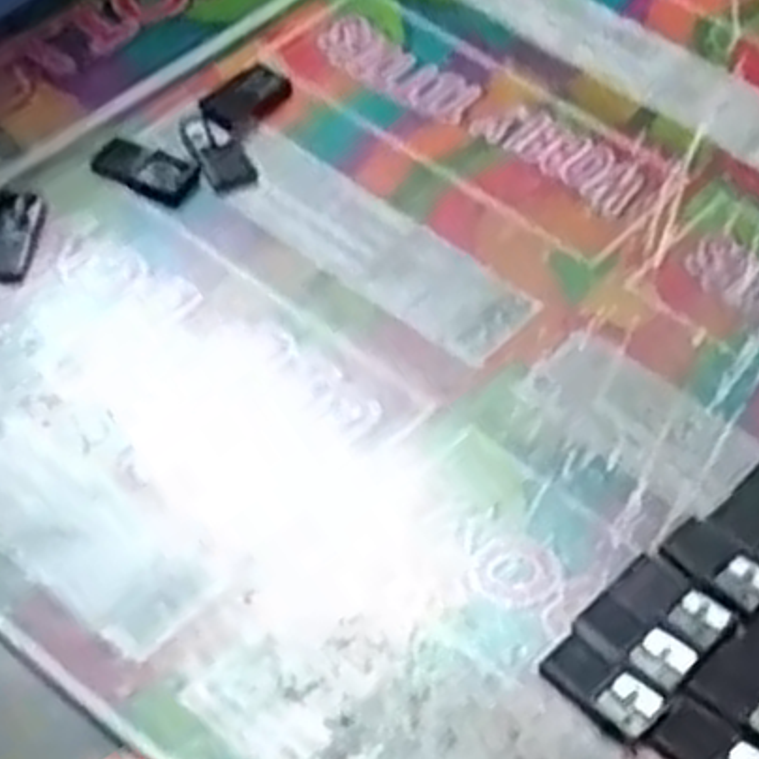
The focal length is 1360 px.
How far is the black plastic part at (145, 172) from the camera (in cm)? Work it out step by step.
Edges: (96, 151), (195, 190)
Real size ≈ 2.9 cm
Size in pixels = sqrt((195 - 96)^2 + (190 - 151)^2) = 106 px
Distance from the camera = focal length * real size / size in pixels = 1360 * 2.9 / 106 = 37.2 cm
